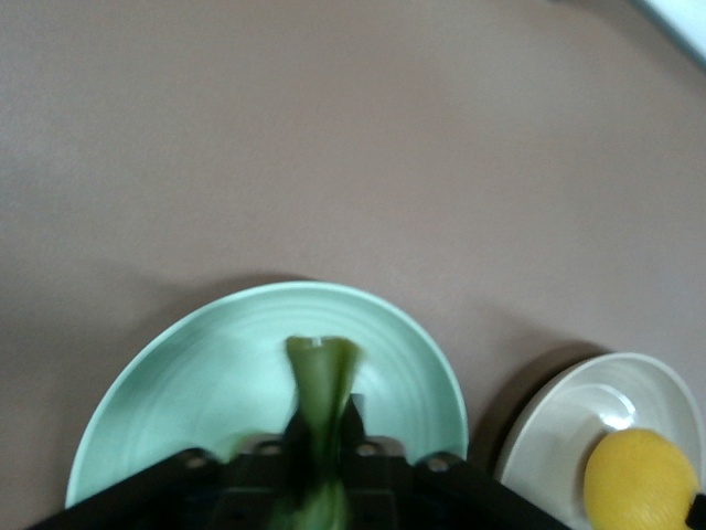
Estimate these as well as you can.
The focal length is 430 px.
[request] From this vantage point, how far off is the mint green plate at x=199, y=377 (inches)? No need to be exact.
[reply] About 8in
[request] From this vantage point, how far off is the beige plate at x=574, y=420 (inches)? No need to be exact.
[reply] About 11in
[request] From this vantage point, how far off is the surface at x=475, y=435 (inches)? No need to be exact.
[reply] About 11in
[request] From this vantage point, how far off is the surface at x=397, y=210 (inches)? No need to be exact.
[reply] About 10in
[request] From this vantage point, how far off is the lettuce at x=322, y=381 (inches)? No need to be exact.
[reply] About 6in
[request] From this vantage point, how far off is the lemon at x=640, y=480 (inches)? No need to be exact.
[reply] About 10in
